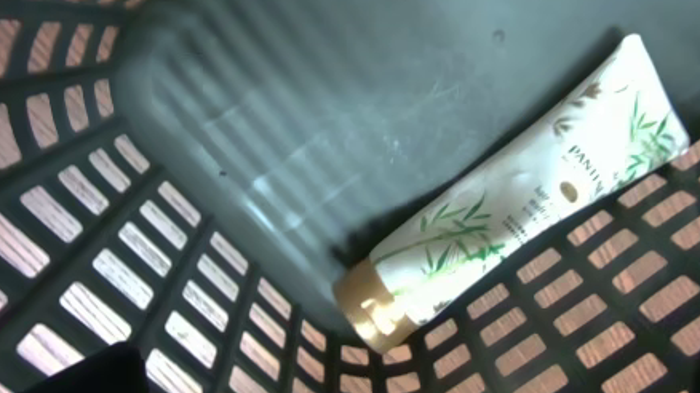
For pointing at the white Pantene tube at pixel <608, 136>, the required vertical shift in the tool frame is down.
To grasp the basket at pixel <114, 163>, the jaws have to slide left.
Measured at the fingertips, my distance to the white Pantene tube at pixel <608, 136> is 21.0 cm.
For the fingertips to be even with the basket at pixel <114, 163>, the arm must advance 14.0 cm.
